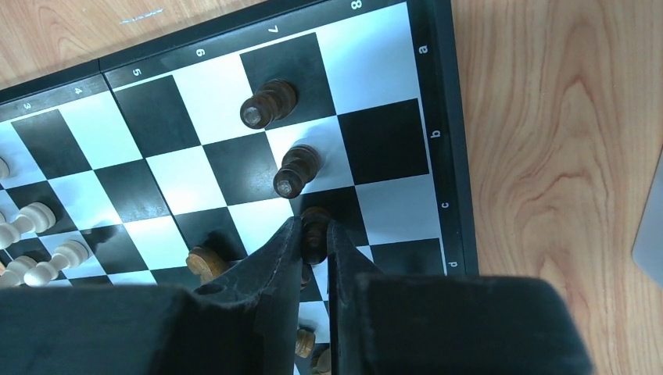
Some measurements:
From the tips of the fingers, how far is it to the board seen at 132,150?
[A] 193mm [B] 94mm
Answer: B
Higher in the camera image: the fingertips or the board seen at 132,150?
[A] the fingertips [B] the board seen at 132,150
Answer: B
